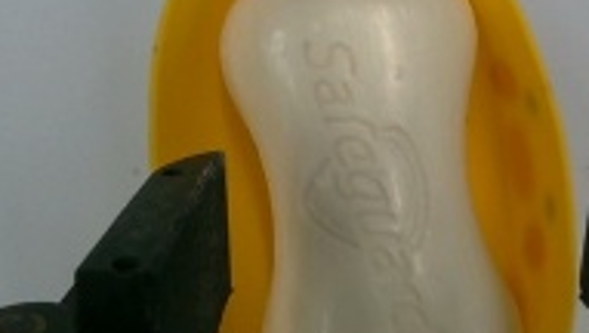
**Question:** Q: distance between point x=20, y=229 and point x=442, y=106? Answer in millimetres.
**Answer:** 112 millimetres.

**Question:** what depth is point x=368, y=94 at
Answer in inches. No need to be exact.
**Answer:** 5 inches.

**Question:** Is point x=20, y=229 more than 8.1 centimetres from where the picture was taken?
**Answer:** Yes.

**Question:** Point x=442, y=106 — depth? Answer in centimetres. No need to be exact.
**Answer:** 14 centimetres.

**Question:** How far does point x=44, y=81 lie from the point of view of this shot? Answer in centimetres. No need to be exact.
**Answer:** 18 centimetres.

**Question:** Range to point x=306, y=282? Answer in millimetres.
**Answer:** 134 millimetres.

